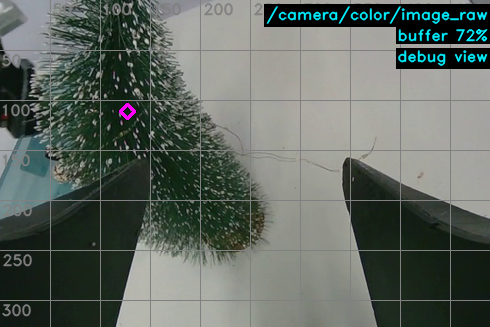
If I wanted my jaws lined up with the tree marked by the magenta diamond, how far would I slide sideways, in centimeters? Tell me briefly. Should be 5.6 cm left.
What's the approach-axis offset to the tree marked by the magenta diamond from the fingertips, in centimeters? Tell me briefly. Roughly 2.7 cm ahead of the tips.
